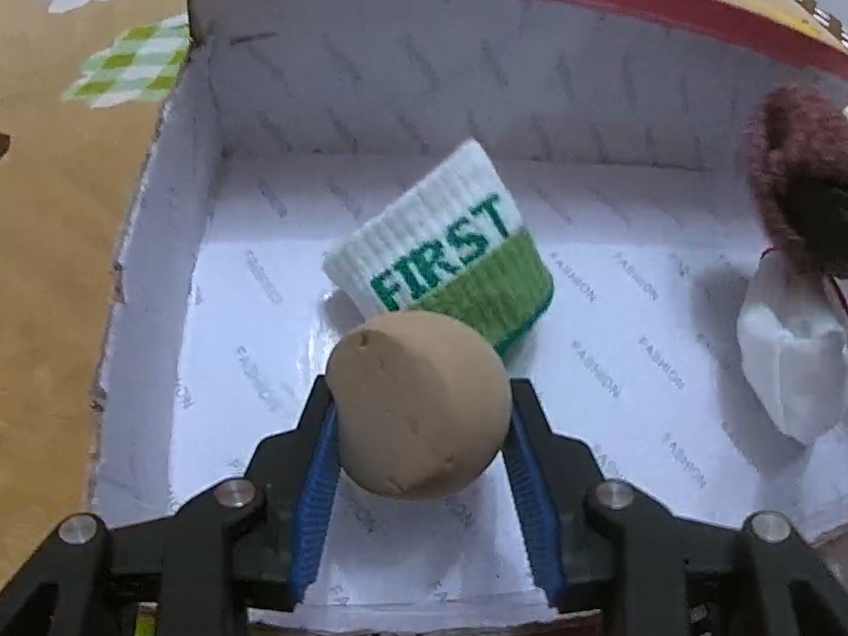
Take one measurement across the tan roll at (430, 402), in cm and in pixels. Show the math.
True size ≈ 3.4 cm
Endpoints: (336, 418), (510, 389)
Size in the image = √((510 − 336)² + (418 − 389)²) = 176 px
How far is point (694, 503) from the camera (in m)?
0.143
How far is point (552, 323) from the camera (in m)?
0.174
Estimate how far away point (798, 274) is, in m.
0.148
